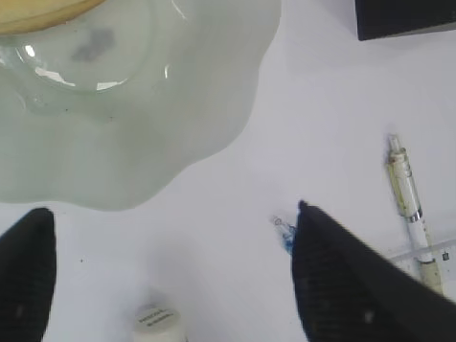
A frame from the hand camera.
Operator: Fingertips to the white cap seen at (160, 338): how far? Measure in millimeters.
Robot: about 185mm
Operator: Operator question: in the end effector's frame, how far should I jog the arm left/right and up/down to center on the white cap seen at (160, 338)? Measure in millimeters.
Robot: left: 7mm, down: 148mm
